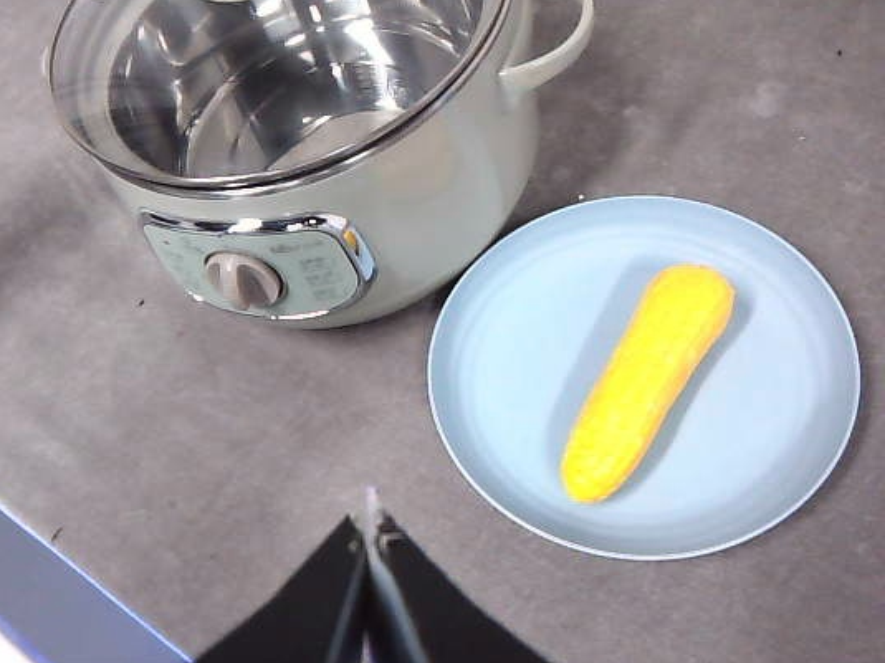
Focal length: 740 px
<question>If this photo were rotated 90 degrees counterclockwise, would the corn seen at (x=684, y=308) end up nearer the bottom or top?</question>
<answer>Top.</answer>
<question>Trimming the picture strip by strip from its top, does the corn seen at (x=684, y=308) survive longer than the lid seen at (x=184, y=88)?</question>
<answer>Yes.</answer>
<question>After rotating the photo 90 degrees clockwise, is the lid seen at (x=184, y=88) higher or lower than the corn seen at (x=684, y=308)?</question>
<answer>Higher.</answer>
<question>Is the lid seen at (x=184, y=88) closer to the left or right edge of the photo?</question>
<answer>Left.</answer>
